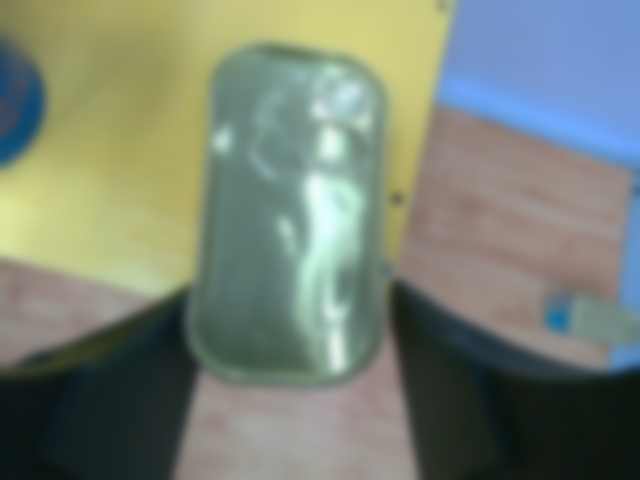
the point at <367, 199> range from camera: 0.140 m
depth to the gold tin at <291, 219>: 0.134 m
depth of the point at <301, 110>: 0.145 m
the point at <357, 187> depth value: 0.140 m
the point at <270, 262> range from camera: 0.130 m
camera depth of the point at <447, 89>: 0.591 m
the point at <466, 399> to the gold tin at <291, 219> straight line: 0.080 m
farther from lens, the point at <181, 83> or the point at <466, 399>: The point at <181, 83>
